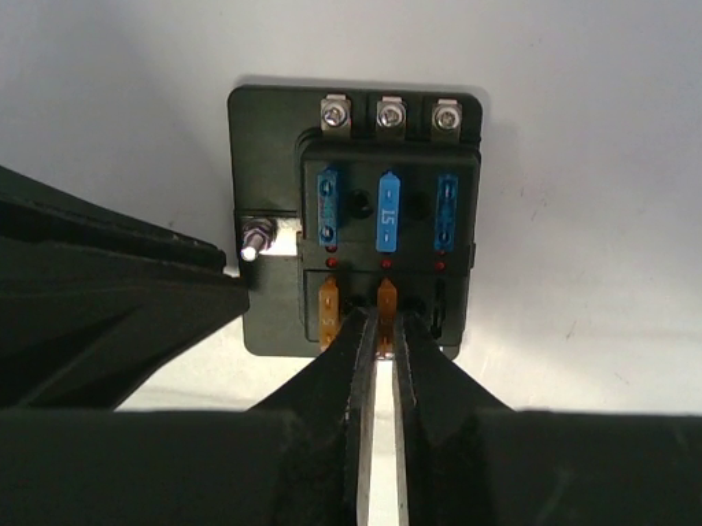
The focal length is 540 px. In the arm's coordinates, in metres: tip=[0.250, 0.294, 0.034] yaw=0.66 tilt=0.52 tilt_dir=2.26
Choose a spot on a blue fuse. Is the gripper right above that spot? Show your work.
Blue fuse: at (388, 184)
Going straight down, the gripper lands at: (378, 284)
Gap right in the image ≈ 0.005 m
Gap up in the image ≈ 0.039 m
Image right, in the arm's axes = (cos(yaw), sin(yaw)) = (cos(0.66), sin(0.66)) = (0.790, 0.613)
Image up, in the arm's axes = (-sin(yaw), cos(yaw)) = (-0.613, 0.790)
Move = gap right × image right + gap up × image up = 0.005 × (0.790, 0.613) + 0.039 × (-0.613, 0.790) = (-0.020, 0.034) m
Goal = tip + move = (0.250, 0.294) + (-0.020, 0.034) = (0.230, 0.328) m
Length of the move = √((-0.020)² + 0.034²) = 0.039 m
Lined up (within 0.02 m)? 0.039 ≥ 0.02, so no
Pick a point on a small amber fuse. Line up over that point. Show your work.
Small amber fuse: at (328, 296)
Going straight down, the gripper lands at: (378, 284)
Gap right in the image ≈ -0.011 m
Gap up in the image ≈ 0.009 m (as if seen from straight overhead; perspective puts the point's pixel below the landing spot)
Image right, in the arm's axes = (cos(yaw), sin(yaw)) = (cos(0.66), sin(0.66)) = (0.790, 0.613)
Image up, in the arm's axes = (-sin(yaw), cos(yaw)) = (-0.613, 0.790)
Move = gap right × image right + gap up × image up = -0.011 × (0.790, 0.613) + 0.009 × (-0.613, 0.790) = (-0.014, 0.000) m
Goal = tip + move = (0.250, 0.294) + (-0.014, 0.000) = (0.236, 0.294) m
Length of the move = √((-0.014)² + 0.000²) = 0.014 m
Lined up before the move (within 0.02 m)? 0.014 < 0.02, so yes
